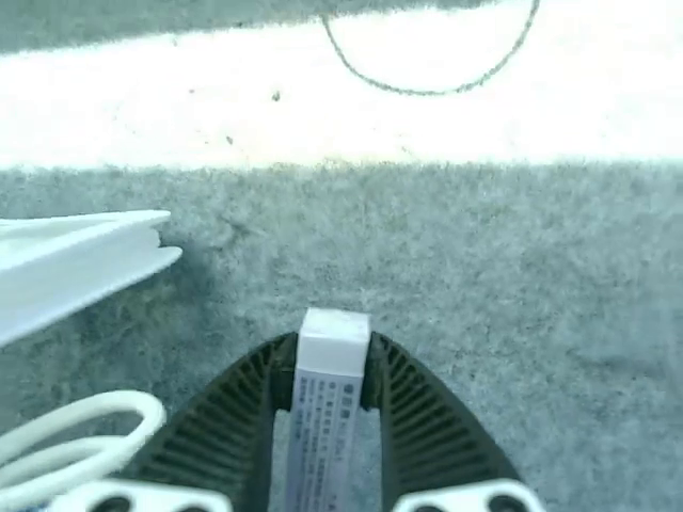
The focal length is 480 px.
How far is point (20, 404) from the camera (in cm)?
21.3
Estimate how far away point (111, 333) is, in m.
0.211
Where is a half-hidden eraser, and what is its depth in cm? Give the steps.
Location: (321, 417)
Opposite edges: (291, 408), (355, 417)
Apparent span = sqrt((355 - 291)^2 + (417 - 408)^2) = 65 px
Real span ≈ 1.6 cm
Depth = focal length * real span / apparent span = 480 * 1.6 / 65 = 11.8 cm
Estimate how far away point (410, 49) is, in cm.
20.7
